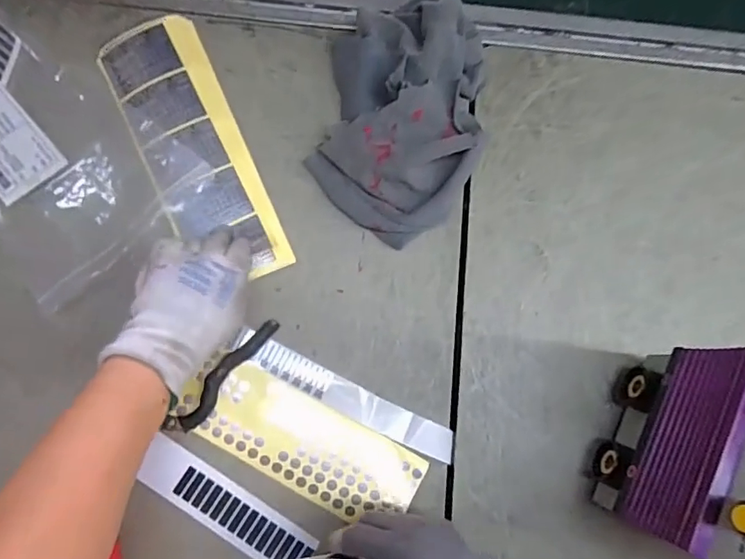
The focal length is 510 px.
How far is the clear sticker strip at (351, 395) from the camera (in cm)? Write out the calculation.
Opposite edges: (257, 352), (452, 450)
True size ≈ 20.7 cm
Size in the image = √((452 − 257)² + (450 − 352)²) = 218 px
Distance from the camera = focal length × true size ÷ size in the image = 510 × 20.7 ÷ 218 = 48.4 cm
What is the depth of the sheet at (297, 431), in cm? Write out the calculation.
Opposite edges: (219, 395), (410, 502)
True size ≈ 20.5 cm
Size in the image = √((410 − 219)² + (502 − 395)²) = 219 px
Distance from the camera = focal length × true size ÷ size in the image = 510 × 20.5 ÷ 219 = 47.7 cm
